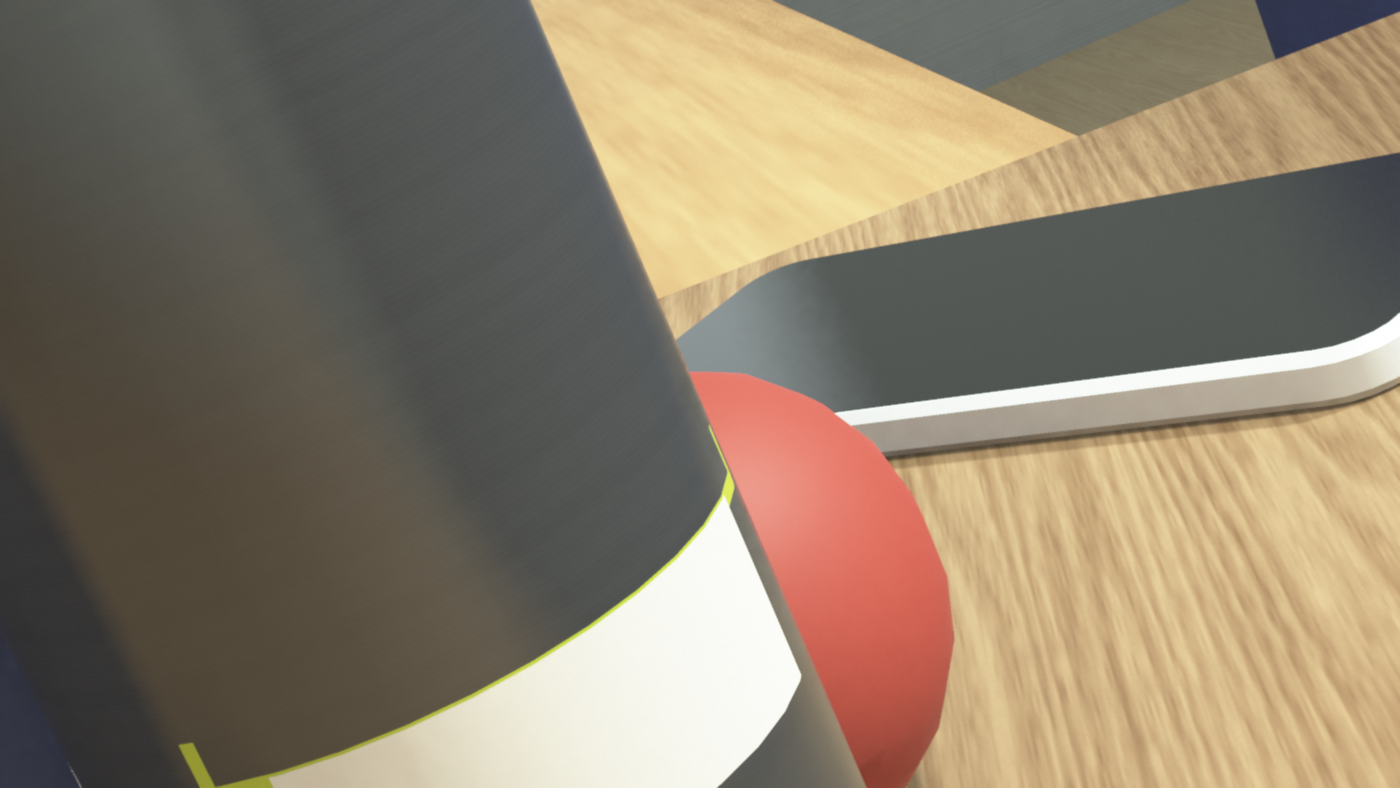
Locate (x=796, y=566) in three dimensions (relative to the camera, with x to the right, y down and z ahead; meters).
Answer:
(0.010, 0.017, 0.273)

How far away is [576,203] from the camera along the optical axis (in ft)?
0.609

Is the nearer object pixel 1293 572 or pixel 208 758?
pixel 208 758

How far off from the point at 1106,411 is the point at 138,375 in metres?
0.232

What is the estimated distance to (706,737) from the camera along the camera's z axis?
0.615 ft

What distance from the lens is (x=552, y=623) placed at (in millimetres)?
180

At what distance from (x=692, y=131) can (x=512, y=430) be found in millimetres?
538

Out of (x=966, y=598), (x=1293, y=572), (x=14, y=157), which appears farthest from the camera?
(x=966, y=598)

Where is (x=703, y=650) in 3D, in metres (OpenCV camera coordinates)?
(0.000, 0.018, 0.188)

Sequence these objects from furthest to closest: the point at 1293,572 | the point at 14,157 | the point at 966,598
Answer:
the point at 966,598 > the point at 1293,572 > the point at 14,157

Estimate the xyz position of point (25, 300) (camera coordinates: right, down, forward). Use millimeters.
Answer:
(-42, -6, 170)

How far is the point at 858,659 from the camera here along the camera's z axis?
27.6 cm

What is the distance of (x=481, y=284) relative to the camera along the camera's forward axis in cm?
17.7

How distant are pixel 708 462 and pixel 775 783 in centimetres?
2.3

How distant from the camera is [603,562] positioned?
182 mm

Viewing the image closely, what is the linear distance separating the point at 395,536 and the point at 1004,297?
0.271m

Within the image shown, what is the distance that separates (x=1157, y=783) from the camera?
0.287 metres

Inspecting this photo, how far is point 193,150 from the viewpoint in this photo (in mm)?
167

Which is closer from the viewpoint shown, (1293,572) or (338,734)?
(338,734)

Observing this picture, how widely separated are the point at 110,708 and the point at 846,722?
10.9 cm

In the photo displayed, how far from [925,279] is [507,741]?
291 millimetres

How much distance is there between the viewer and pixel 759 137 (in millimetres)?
671
